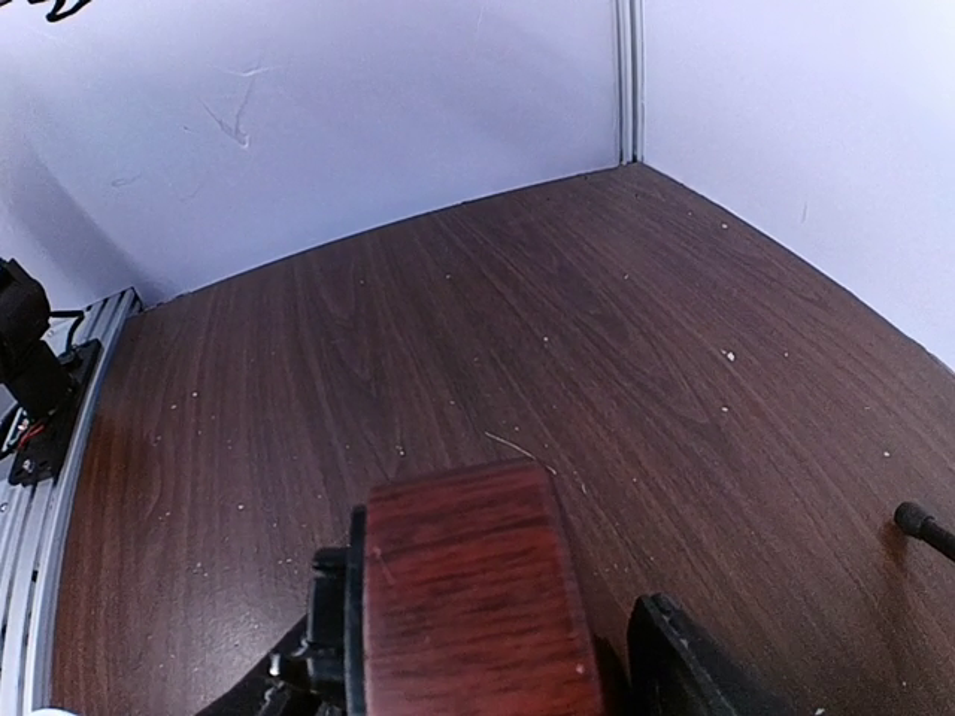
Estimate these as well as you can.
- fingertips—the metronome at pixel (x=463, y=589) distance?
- 2.0 in.
